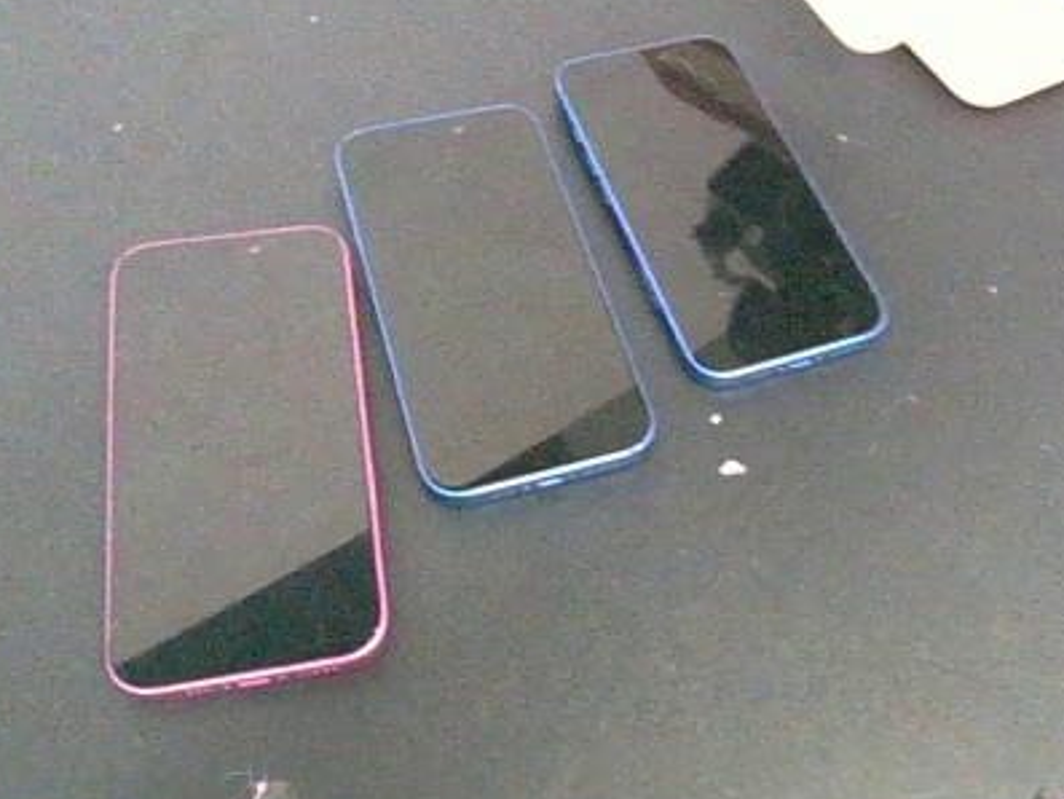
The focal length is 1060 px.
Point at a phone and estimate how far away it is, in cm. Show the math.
Pixel: (245, 567)
Edge pixels: (108, 474), (367, 448)
Size in pixels = sqrt((367 - 108)^2 + (474 - 448)^2) = 260 px
True size: about 7.2 cm
Distance from the camera = focal length * true size / size in pixels = 1060 * 7.2 / 260 = 29.4 cm
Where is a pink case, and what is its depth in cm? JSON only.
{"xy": [360, 658], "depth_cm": 27.5}
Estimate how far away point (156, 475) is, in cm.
29.8
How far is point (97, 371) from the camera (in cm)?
31.3
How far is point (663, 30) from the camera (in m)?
0.41
